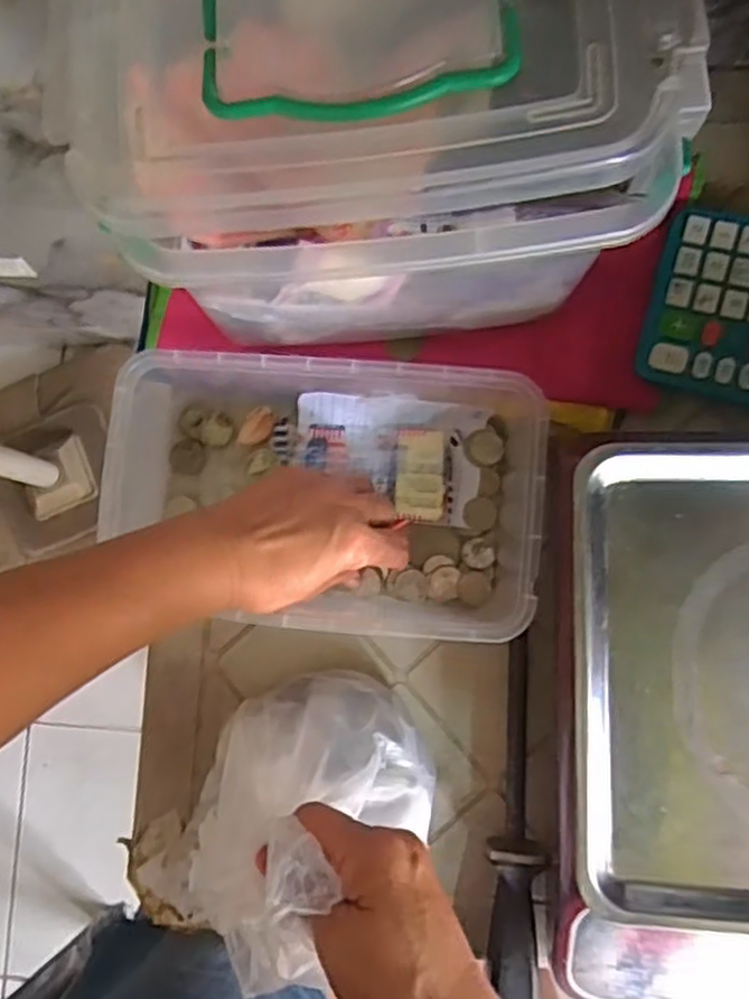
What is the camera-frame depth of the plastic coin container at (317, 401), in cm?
48.0
